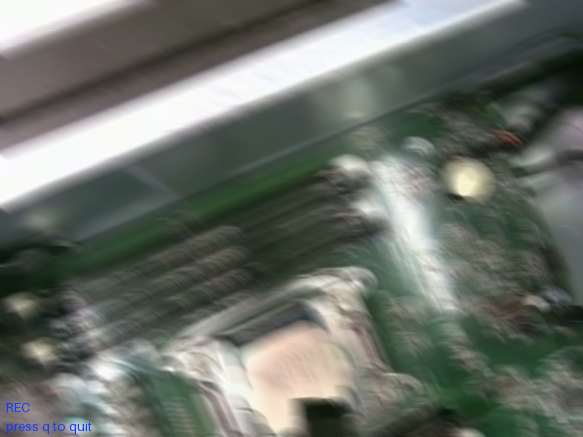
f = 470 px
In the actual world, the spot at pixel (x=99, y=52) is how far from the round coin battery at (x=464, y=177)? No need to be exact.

Straight line: 8 in.

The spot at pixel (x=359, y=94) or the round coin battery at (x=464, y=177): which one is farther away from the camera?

The farther one is the round coin battery at (x=464, y=177).

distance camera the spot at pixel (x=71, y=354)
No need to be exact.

It's 8 in away.

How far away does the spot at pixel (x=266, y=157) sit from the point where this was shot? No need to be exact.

That's 7 in.

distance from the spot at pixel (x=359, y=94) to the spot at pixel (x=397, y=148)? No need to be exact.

Roughly 3 in.

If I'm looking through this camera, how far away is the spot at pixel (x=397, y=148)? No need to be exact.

Maybe 9 in.

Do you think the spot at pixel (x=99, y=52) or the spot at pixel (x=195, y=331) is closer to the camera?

I'd say the spot at pixel (x=99, y=52).

